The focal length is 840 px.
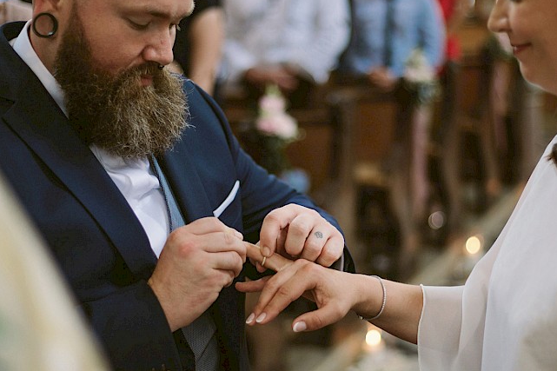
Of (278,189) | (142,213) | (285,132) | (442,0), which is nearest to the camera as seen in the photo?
(142,213)

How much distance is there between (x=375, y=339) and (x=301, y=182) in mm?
903

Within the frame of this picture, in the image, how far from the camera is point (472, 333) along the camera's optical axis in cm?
169

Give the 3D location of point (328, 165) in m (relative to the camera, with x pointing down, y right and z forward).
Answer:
(-0.11, 0.28, 4.68)

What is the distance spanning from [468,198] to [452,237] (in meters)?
1.72

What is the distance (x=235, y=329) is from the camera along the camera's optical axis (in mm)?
1732

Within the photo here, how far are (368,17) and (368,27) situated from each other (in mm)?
82

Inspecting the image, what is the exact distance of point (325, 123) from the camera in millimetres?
4669

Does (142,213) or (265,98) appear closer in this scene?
(142,213)

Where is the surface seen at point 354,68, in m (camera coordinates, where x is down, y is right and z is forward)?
(-1.01, 0.65, 7.26)

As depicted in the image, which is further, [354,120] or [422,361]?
[354,120]

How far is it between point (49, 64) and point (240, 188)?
512 mm

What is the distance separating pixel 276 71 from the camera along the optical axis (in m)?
5.64

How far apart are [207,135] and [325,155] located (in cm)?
286

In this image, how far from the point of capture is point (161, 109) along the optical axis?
1630 mm

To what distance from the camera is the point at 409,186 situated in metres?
5.85

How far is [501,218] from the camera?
23.6 feet

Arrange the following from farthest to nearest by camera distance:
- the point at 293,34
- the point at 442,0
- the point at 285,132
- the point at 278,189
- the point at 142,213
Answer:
1. the point at 442,0
2. the point at 293,34
3. the point at 285,132
4. the point at 278,189
5. the point at 142,213

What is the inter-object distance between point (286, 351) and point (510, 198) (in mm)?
4156

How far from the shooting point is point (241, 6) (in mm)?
6453

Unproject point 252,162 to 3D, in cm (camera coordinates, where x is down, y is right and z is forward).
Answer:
(-5, -6, 201)

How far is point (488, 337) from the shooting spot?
1.59 m

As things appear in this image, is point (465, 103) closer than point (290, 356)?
No
